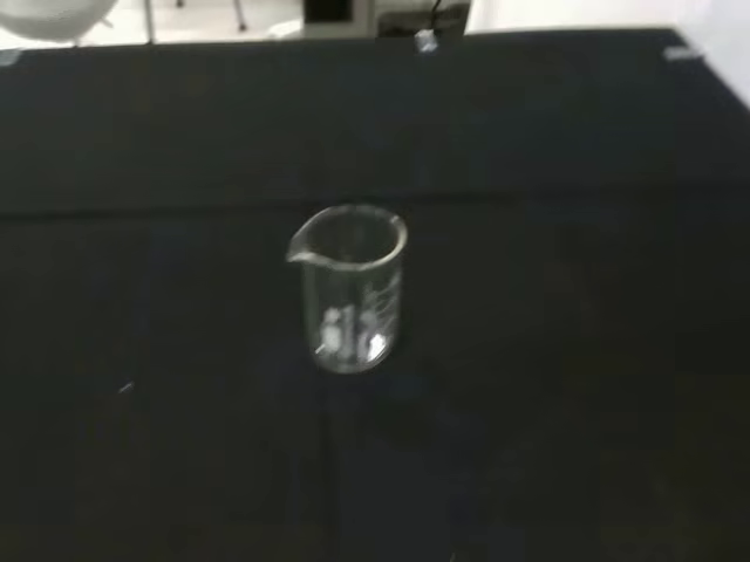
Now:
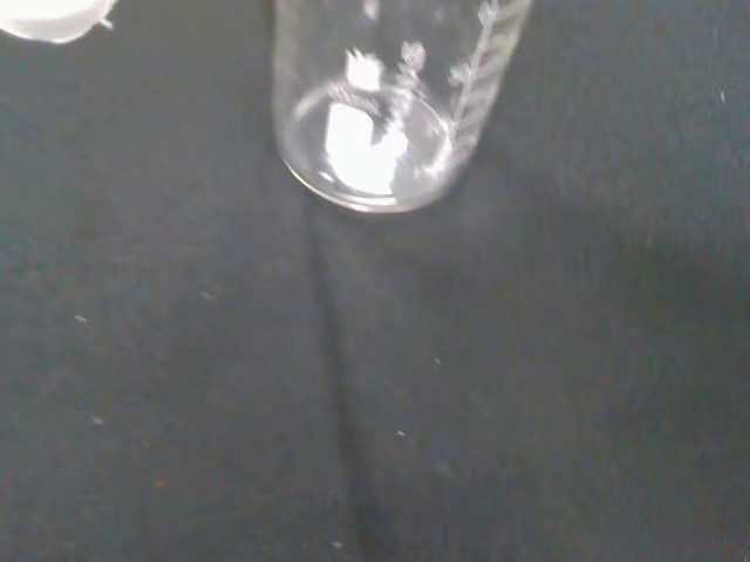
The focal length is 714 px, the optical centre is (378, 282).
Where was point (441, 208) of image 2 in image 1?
[381, 371]
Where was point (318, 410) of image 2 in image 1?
[316, 451]
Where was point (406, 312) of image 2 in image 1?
[358, 414]
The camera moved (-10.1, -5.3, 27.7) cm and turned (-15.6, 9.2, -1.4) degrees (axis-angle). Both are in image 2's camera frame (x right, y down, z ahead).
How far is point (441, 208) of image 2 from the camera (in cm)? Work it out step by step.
Match in image 1: (381, 371)
Lens distortion: small
Corrected for the turn = (381, 371) rotated by (15.6, -9.2, 1.4) degrees = (265, 173)
Disparity in x = 265 - 441 = -176 px
Pixels from centre = 265 - 378 = -113 px
Depth = (focal length * move right - pixels from centre * move ahead) / disparity = (714 * (-10.1) - (-113) * 27.7) / (-176) = (-7211.4 - (-3130.1)) / (-176) = -4081.3 / (-176) = 23.2 cm
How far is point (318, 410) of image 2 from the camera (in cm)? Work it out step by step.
Match in image 1: (316, 451)
Lens distortion: small
Corrected for the turn = (316, 451) rotated by (15.6, -9.2, 1.4) degrees = (199, 252)
Disparity in y = 252 - 410 = -158 px
Pixels from centre = 252 - 282 = -30 px
Depth = (focal length * move down - pixels from centre * move ahead) / disparity = (714 * (-5.3) - (-30) * 27.7) / (-158) = (-3784.2 - (-831)) / (-158) = -2953.2 / (-158) = 18.7 cm
